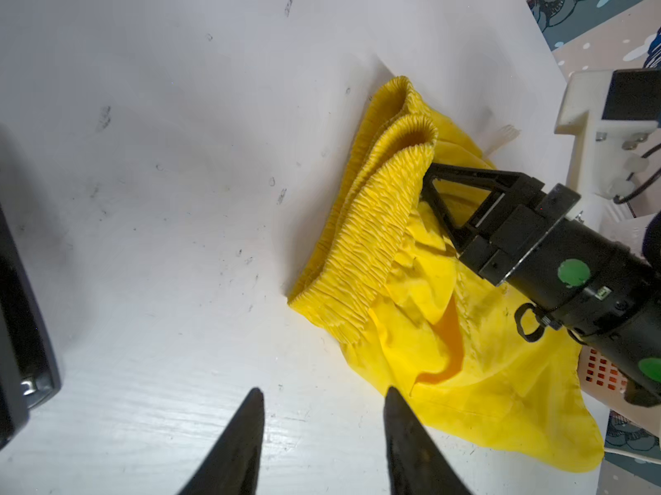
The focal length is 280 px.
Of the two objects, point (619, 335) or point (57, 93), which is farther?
point (619, 335)

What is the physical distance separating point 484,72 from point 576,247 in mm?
224

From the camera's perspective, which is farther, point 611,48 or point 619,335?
point 611,48

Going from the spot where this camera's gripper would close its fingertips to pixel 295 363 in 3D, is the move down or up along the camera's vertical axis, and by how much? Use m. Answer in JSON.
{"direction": "down", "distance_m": 0.028}

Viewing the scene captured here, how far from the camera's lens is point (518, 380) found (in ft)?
1.041

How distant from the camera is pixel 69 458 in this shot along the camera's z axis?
134mm

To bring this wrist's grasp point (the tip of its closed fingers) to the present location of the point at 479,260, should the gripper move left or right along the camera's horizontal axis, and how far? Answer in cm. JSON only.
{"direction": "right", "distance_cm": 10.3}

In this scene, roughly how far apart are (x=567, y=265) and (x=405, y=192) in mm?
107

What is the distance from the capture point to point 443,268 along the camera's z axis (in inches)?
9.24

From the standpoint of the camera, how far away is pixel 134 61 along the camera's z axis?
13.8 cm

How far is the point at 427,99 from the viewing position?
10.15 inches

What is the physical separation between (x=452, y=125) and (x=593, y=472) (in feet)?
2.357

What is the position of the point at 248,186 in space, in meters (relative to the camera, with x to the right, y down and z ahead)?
(-0.052, -0.036, 0.174)

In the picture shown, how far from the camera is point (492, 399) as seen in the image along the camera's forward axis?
0.297m

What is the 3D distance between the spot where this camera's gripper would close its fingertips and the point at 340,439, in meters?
0.159

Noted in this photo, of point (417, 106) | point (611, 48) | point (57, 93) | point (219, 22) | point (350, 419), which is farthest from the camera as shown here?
point (611, 48)

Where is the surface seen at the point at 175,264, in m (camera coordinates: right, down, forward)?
(-0.087, 0.009, 0.154)

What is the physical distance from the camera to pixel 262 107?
0.574ft

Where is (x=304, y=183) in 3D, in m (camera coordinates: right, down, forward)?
(-0.018, -0.042, 0.194)

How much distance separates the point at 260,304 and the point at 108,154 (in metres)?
0.112

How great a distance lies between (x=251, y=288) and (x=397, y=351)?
0.419ft

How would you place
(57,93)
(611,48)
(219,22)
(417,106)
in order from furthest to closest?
(611,48), (417,106), (219,22), (57,93)

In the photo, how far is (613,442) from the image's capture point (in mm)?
628

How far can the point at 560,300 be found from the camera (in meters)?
0.183

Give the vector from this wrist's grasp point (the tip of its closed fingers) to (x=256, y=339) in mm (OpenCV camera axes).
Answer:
(-45, 7, 87)

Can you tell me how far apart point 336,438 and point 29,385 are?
0.619 feet

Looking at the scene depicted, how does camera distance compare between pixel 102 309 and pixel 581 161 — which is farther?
pixel 581 161
